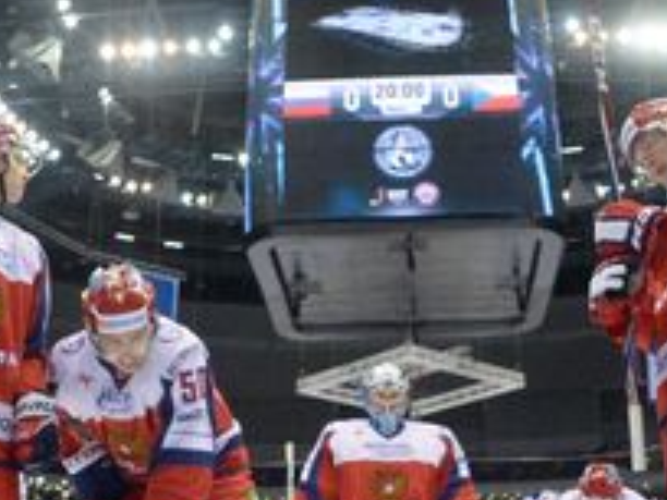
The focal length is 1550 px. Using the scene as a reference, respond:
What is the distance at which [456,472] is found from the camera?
6079mm

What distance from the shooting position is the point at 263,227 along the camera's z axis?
9240 mm

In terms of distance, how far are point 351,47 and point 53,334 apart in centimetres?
1302

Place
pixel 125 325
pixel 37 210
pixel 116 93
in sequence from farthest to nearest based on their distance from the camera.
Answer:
pixel 37 210, pixel 116 93, pixel 125 325

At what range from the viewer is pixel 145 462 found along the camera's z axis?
406 centimetres

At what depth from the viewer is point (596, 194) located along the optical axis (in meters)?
19.2

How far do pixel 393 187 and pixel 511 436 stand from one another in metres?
16.1

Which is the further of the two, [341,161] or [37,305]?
[341,161]

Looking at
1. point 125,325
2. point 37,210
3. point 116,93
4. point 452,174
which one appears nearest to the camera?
point 125,325

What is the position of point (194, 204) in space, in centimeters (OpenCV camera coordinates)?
(-171, -56, 1938)

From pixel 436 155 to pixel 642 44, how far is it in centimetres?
718

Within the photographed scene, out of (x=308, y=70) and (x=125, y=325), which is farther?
(x=308, y=70)

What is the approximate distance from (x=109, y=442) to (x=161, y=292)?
7.61 metres

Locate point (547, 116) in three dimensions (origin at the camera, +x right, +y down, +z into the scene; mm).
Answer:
(1255, -782, 9071)

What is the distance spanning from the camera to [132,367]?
13.3ft

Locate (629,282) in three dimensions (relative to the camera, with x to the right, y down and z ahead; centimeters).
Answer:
(65, 7, 338)

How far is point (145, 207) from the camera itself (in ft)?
68.7

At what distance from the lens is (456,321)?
11659 millimetres

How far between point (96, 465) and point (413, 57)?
5.36m

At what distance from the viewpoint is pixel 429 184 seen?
8.76m

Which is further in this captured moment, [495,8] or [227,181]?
[227,181]

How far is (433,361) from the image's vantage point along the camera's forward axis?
37.8 ft

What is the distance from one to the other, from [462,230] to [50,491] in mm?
14833
